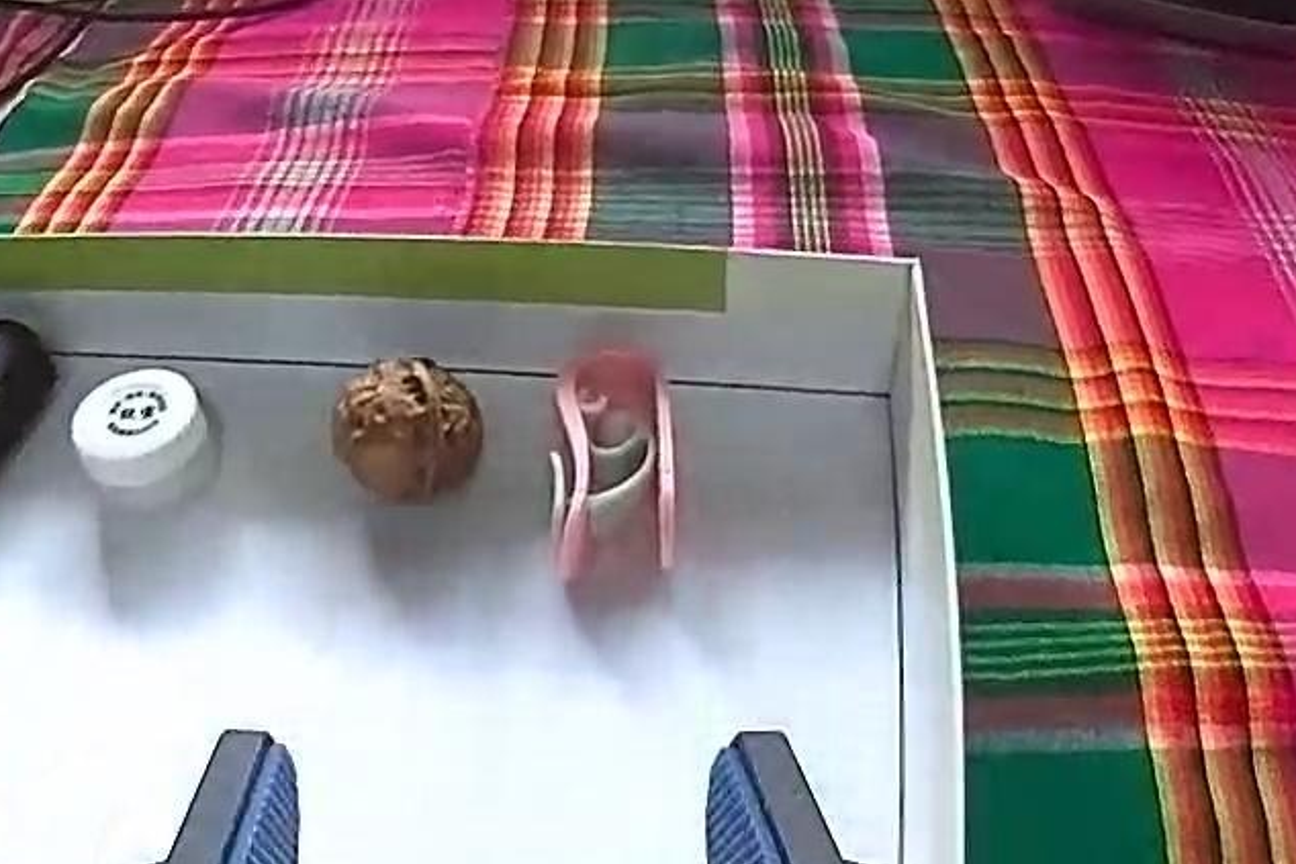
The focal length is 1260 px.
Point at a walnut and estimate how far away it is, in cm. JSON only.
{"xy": [413, 434], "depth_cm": 23.1}
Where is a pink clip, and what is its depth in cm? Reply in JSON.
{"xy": [618, 442], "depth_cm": 23.8}
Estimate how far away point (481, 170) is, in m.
0.332
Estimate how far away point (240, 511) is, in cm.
25.0
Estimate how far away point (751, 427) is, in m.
0.252
